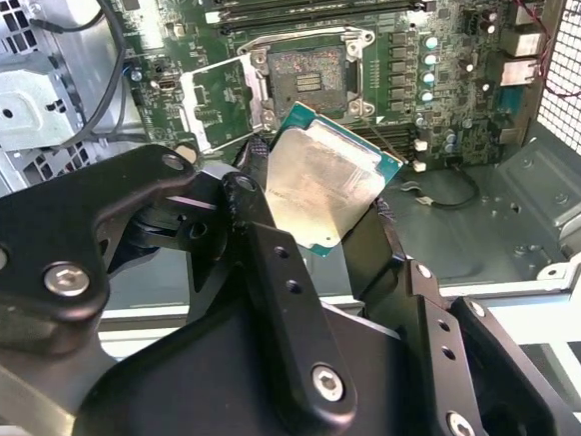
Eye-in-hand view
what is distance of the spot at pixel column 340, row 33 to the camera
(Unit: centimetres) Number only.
28.6

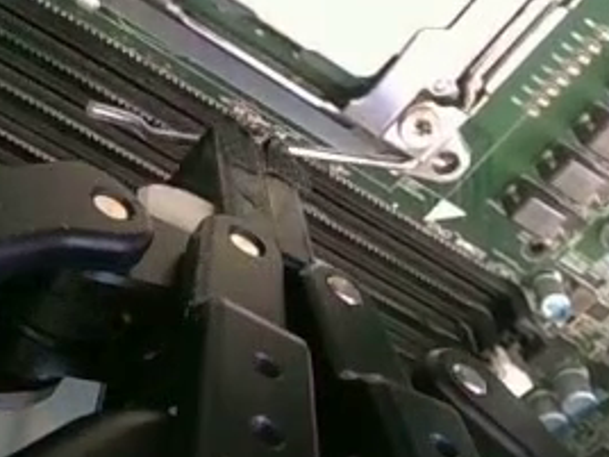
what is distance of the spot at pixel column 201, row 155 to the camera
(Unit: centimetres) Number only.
15.1

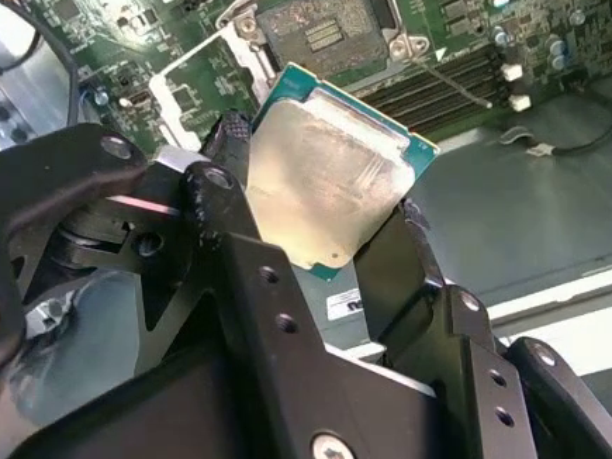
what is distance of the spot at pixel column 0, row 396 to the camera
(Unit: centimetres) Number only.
6.2

